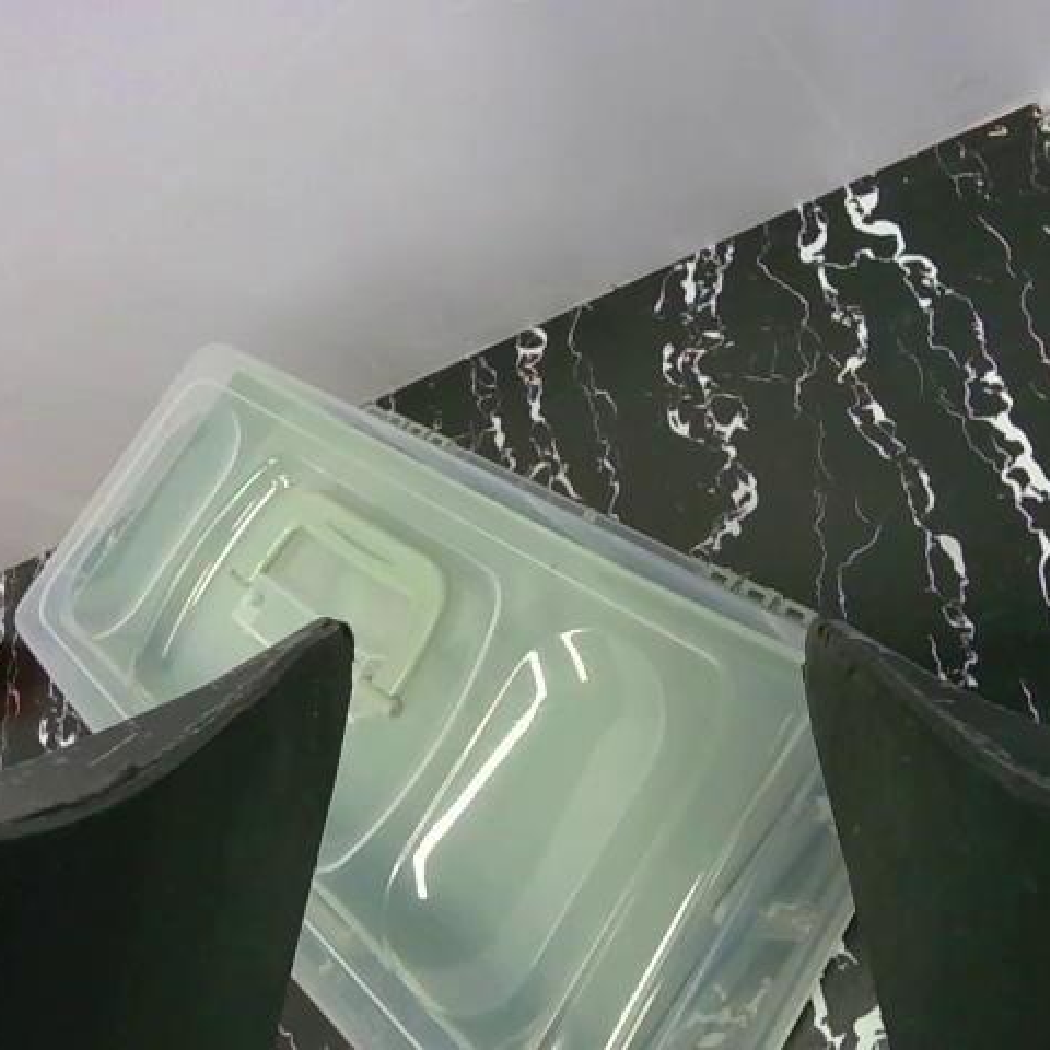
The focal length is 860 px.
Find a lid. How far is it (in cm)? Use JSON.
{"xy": [578, 852], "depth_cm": 27.7}
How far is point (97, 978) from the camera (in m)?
0.072
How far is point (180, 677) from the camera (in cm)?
36.9
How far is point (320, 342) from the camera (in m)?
0.649
